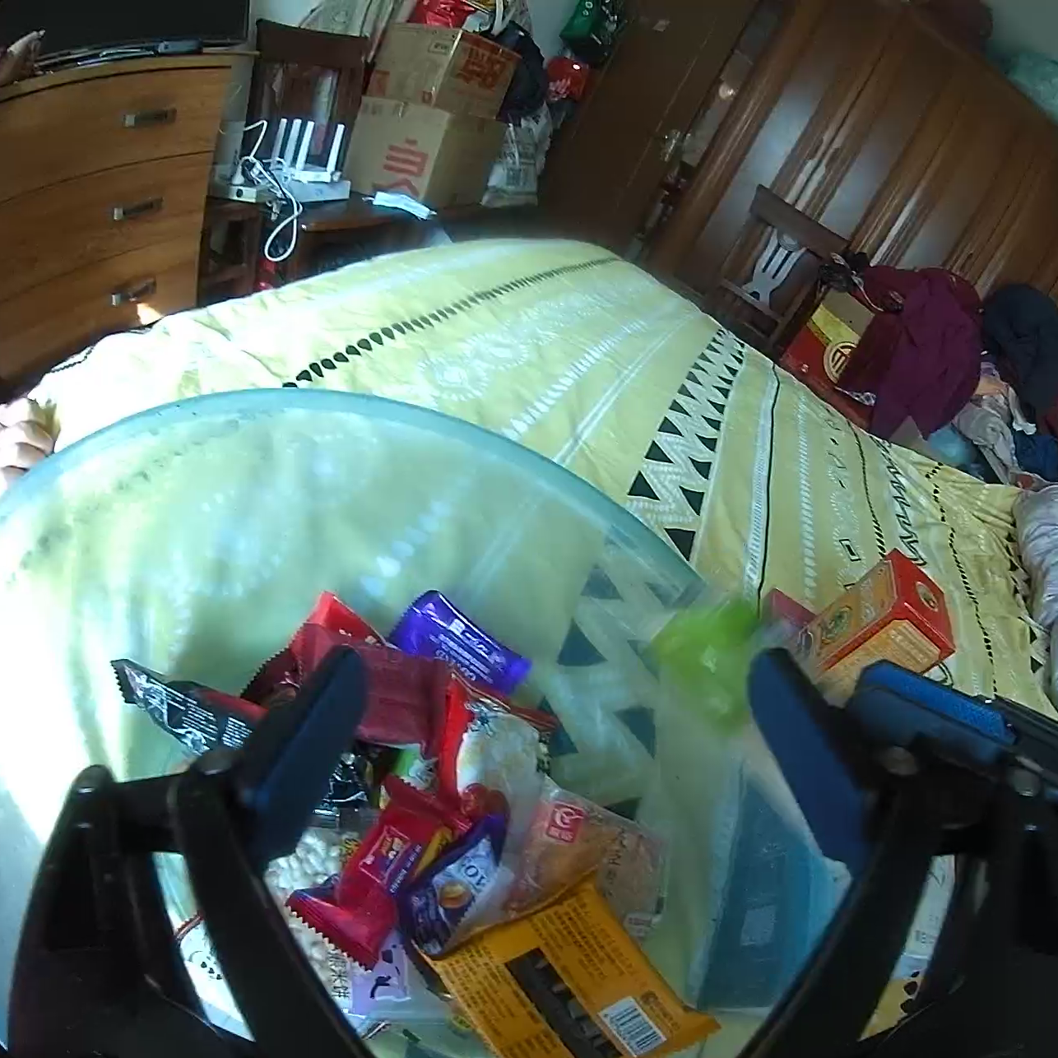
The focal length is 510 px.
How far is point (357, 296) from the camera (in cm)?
50.4
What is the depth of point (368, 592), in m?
0.28
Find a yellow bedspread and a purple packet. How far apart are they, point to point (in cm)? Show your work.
Yellow bedspread: at (526, 330), depth ≈ 62.1 cm
Purple packet: at (461, 638), depth ≈ 26.2 cm
Offset in the image plane ≈ 31.2 cm
Depth offset = 62.1 − 26.2 = 35.9 cm
Total distance = √(offset in the image plane² + depth offset²) = √(31.2² + 35.9²) = 47.6 cm
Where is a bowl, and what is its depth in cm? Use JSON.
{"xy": [173, 461], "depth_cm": 26.4}
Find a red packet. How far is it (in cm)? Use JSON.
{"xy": [411, 692], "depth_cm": 21.7}
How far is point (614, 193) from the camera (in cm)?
196.2
